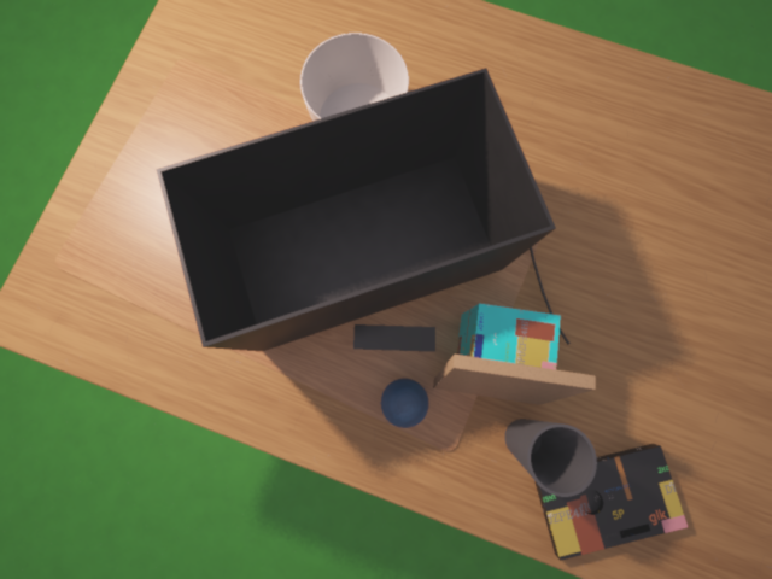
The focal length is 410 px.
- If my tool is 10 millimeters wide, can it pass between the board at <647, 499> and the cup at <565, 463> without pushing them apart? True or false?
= True
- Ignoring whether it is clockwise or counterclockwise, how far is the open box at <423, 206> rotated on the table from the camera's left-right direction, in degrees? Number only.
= 19
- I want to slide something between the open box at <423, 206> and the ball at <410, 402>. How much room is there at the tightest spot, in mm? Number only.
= 87
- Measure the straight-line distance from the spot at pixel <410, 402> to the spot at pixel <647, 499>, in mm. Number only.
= 304
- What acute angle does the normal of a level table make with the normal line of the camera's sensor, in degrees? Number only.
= 10
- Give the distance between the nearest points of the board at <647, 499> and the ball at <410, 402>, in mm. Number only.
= 151
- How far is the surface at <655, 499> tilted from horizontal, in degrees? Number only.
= 0
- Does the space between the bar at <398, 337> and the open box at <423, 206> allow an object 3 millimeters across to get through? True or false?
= True
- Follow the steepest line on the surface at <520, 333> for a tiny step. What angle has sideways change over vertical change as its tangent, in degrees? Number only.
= 90
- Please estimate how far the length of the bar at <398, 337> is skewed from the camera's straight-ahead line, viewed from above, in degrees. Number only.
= 89
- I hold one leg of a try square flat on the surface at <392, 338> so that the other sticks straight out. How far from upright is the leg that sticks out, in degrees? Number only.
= 0
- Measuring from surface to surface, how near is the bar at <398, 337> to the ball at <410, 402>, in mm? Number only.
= 38
